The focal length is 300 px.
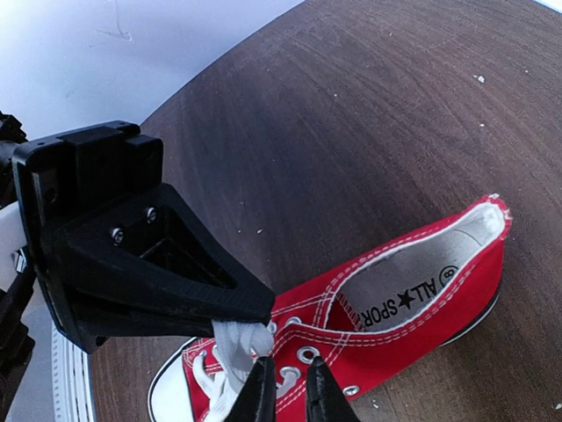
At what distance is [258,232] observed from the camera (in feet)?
0.814

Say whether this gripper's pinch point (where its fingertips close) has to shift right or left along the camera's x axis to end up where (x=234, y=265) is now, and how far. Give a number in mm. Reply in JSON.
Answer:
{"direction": "left", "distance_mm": 22}

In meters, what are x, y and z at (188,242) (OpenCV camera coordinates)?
(-0.041, 0.014, 0.122)

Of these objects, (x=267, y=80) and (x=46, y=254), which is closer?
(x=46, y=254)

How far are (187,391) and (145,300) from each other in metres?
0.111

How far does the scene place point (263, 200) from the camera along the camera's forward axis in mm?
261

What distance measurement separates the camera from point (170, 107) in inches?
18.27

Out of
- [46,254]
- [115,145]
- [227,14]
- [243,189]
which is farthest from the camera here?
[227,14]

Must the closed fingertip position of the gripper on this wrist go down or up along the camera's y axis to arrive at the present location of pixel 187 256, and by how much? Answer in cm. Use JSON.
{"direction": "up", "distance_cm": 3.4}

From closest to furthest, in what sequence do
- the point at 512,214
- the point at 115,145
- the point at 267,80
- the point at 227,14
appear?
the point at 115,145 < the point at 512,214 < the point at 267,80 < the point at 227,14

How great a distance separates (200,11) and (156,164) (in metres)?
0.462

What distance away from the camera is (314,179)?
24.4 cm

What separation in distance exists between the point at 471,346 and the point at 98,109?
67.3 cm

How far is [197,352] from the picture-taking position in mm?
173

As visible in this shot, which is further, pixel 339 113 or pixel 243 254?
pixel 339 113

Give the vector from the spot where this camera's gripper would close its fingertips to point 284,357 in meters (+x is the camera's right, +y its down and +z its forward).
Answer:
(-0.002, 0.010, 0.028)

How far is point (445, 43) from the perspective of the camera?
24.1 centimetres

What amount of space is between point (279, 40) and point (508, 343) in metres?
0.442

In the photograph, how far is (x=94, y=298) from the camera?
9.7 cm

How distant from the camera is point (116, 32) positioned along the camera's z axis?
41.0 cm

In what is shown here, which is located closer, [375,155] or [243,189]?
[375,155]

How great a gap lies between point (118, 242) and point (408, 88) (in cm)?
25.5

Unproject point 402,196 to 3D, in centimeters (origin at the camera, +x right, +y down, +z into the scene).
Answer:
(8.3, -0.9, 20.0)

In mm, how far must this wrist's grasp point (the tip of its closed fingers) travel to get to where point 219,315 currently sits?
31

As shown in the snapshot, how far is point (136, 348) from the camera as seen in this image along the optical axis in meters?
0.257

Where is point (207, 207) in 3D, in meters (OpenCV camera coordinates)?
(-0.078, -0.002, 0.294)

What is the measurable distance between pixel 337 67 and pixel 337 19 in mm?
117
